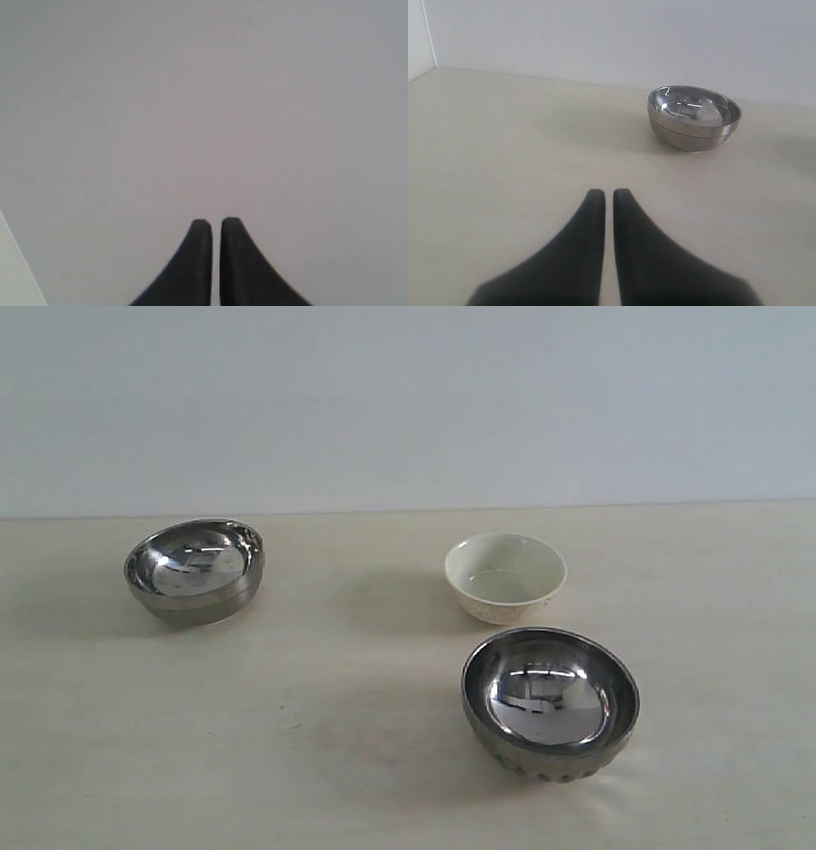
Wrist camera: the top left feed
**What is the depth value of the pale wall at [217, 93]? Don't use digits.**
sixty centimetres

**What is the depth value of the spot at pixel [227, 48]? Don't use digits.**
fifty-seven centimetres

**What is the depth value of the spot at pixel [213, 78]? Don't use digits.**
fifty-nine centimetres

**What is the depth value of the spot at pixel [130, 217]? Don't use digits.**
seventy-three centimetres

